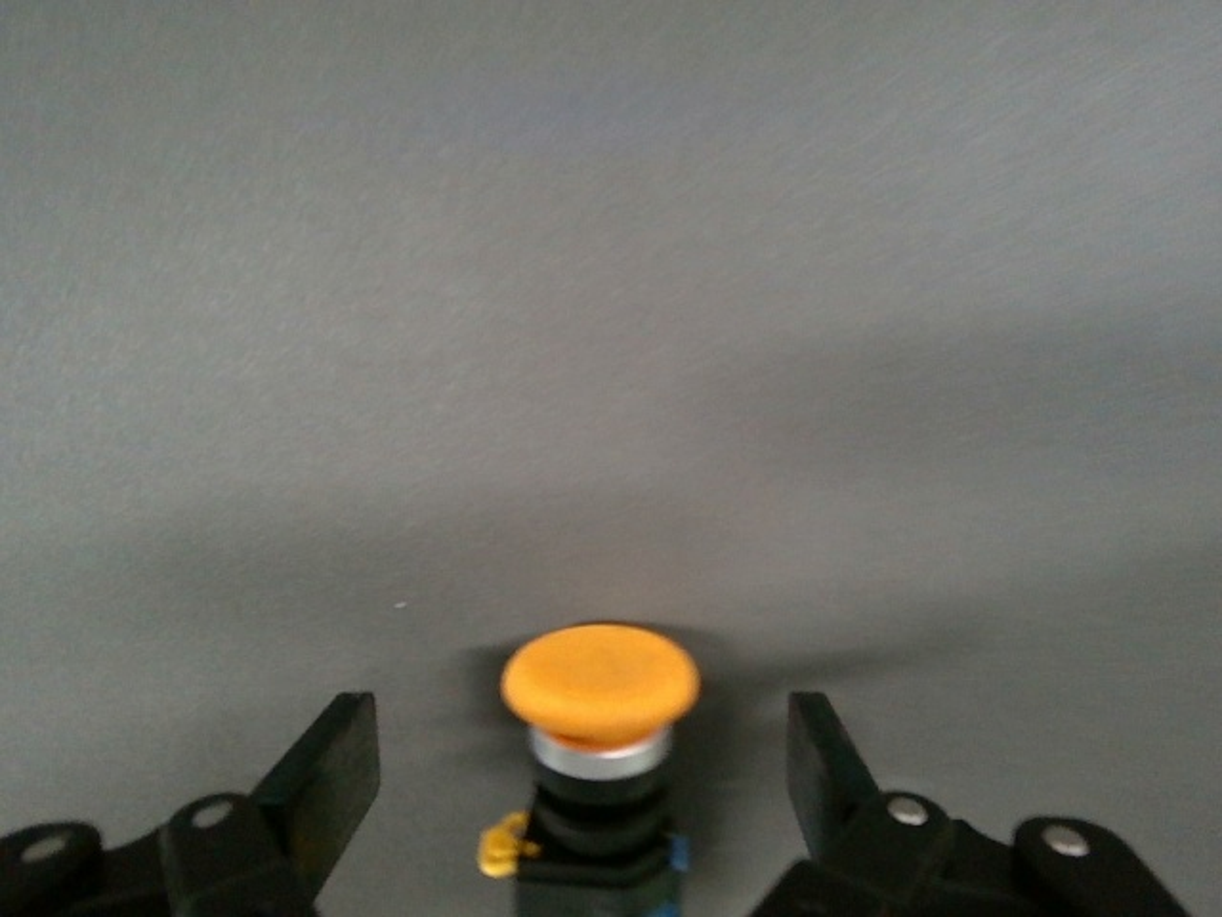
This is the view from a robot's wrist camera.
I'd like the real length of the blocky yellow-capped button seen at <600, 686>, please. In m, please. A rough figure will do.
0.04
